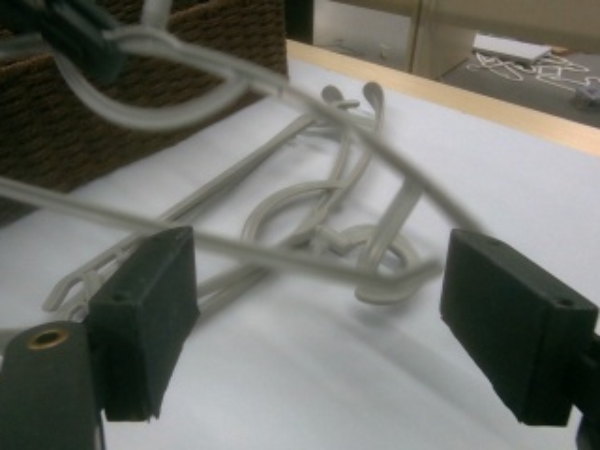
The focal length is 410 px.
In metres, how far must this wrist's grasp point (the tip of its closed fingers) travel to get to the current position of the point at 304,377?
0.159

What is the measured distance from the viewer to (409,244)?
1.026ft

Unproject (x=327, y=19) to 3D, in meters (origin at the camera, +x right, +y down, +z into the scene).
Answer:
(0.143, -1.094, 2.172)

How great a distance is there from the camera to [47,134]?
13.65 inches

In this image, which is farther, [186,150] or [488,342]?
[186,150]

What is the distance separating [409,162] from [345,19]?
6.509ft

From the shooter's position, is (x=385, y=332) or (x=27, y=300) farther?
(x=27, y=300)

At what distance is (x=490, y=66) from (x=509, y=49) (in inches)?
5.08

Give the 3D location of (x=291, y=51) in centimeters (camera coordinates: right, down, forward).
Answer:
(-1.3, -26.5, 62.2)

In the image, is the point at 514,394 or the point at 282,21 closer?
the point at 514,394

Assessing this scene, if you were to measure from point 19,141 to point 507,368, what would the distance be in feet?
1.278

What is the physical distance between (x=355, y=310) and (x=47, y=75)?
310mm

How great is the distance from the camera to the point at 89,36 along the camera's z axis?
0.689 feet

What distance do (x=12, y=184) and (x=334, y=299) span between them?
0.284 m

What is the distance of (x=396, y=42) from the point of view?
6.473 feet

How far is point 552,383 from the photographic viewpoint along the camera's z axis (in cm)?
7.5

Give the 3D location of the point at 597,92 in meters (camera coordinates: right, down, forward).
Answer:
(1.215, -0.542, 1.710)

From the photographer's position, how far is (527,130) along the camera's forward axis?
1.504ft

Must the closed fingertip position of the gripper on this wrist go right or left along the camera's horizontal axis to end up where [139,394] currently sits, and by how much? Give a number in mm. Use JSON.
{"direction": "left", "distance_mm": 32}

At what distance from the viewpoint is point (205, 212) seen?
35.6 centimetres

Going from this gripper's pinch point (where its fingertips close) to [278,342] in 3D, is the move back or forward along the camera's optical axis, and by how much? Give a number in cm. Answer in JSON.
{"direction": "forward", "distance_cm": 15.2}

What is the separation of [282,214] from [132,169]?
171mm

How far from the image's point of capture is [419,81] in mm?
548

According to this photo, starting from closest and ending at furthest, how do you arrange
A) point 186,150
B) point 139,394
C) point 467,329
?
point 139,394, point 467,329, point 186,150

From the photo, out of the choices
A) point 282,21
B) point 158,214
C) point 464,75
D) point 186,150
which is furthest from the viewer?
point 464,75

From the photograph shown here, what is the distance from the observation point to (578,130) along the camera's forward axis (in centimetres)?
45.8

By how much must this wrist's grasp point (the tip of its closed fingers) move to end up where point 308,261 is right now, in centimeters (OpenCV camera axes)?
(0.2, 2.1, 19.1)
